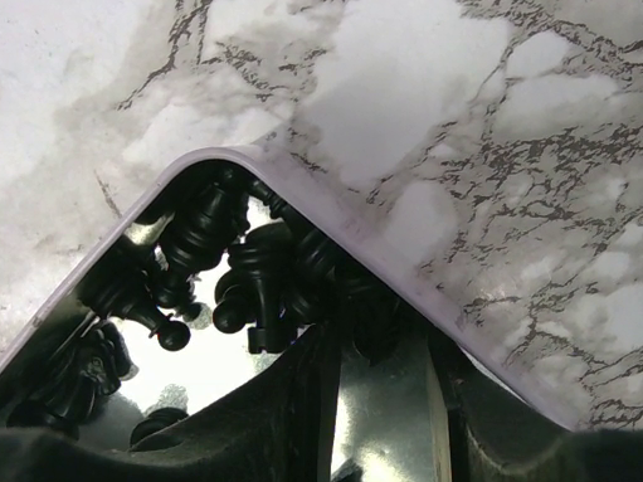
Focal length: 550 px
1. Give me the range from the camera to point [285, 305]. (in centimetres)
14.5 cm, roughly.
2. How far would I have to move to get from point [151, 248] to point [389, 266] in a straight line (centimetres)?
6.2 cm
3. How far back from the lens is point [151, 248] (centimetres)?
It's 14.9 cm away.
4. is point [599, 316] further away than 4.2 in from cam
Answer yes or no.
yes
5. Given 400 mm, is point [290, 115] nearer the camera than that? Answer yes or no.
yes
